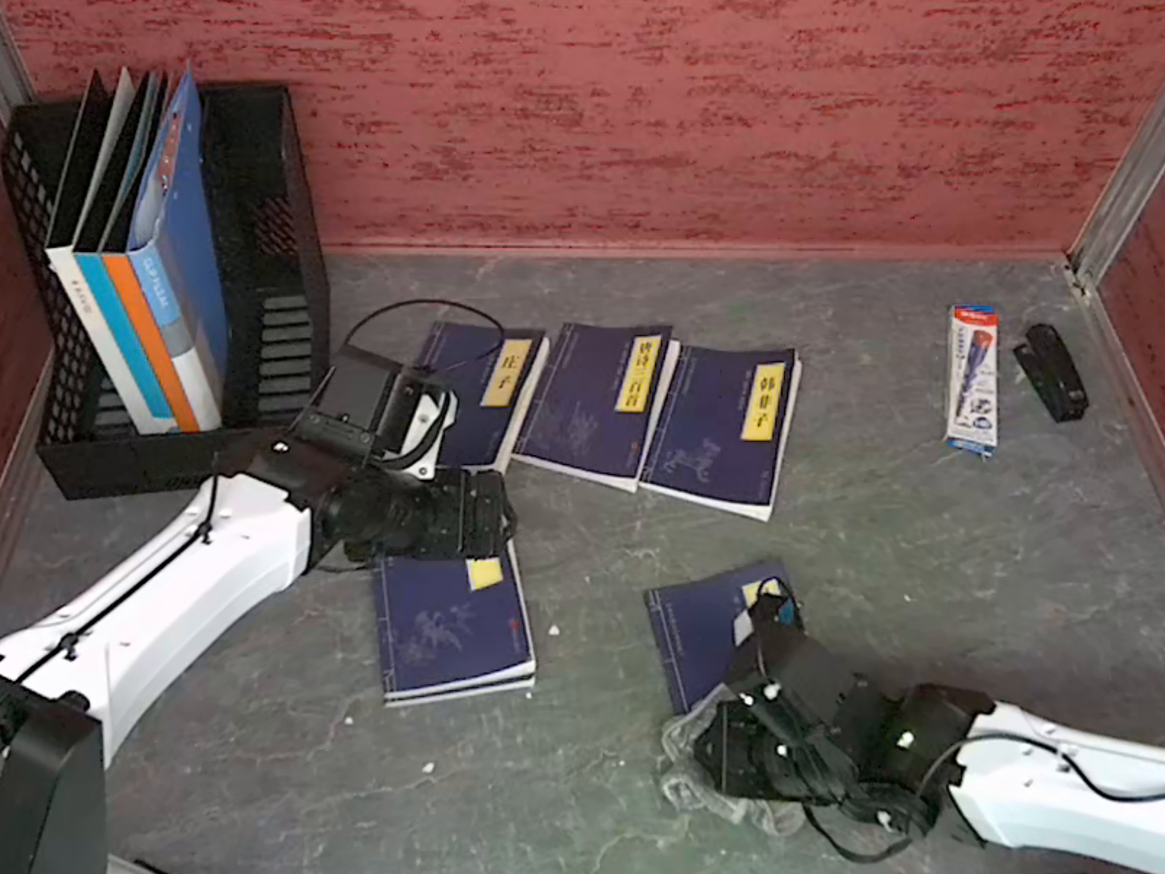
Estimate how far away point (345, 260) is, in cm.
122.9
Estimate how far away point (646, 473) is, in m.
1.037
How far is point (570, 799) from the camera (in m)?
0.850
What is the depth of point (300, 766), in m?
0.867
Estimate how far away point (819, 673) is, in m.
0.665
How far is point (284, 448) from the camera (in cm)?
63.8
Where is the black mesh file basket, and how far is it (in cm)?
(163, 231), 80.7 cm
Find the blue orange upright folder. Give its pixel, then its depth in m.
(170, 276), 0.836 m
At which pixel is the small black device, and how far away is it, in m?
(1044, 357), 1.095 m
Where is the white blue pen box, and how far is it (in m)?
(971, 412), 1.080 m
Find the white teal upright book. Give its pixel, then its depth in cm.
(84, 274), 81.6 cm
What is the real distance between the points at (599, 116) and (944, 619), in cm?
60.1
